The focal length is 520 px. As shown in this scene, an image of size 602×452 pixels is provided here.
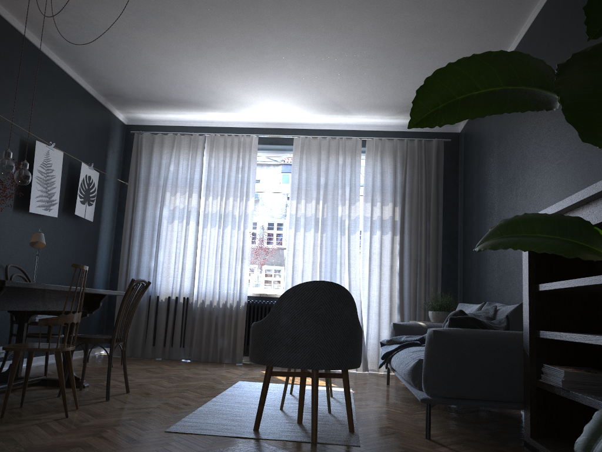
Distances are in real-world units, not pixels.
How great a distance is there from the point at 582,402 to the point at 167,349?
4941 millimetres

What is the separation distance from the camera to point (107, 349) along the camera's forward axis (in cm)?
640

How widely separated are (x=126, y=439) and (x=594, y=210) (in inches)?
90.0

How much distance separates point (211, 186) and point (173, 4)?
8.60ft

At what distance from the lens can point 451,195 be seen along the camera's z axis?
638cm

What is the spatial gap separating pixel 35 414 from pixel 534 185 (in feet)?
11.9

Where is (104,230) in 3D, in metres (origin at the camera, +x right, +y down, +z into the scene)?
(-2.40, -0.05, 6.36)

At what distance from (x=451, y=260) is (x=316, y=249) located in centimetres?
163

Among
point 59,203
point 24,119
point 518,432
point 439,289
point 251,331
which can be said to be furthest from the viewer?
point 439,289

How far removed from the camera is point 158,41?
4.73 m

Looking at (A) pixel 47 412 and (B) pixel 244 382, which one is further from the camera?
(B) pixel 244 382

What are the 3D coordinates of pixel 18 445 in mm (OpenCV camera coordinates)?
(-1240, 927, 2288)

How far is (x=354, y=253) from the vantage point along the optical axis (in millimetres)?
6132

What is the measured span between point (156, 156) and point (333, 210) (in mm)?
2323

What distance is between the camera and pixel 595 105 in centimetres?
68

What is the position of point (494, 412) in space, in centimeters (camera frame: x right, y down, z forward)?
(139, 128, 374)

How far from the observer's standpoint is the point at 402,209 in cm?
618

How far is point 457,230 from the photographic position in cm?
631

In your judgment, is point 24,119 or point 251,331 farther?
point 24,119

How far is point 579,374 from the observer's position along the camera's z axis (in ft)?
7.42

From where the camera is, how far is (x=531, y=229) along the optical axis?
83 cm

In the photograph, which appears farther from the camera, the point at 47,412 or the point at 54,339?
the point at 54,339

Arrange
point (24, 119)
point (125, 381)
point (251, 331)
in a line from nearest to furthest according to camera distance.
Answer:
point (251, 331)
point (125, 381)
point (24, 119)
